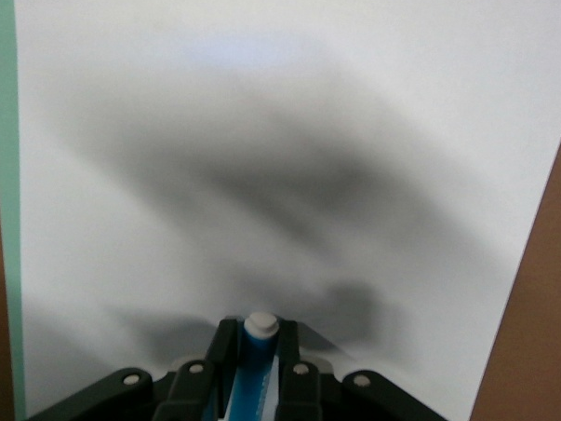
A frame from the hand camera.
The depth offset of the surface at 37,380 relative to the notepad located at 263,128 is 35 millimetres.
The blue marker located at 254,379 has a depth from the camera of 149 millimetres.
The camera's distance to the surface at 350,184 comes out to 144 millimetres.
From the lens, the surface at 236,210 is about 149 millimetres away.
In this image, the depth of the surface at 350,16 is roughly 129 millimetres.
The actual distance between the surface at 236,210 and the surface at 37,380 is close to 134 millimetres.
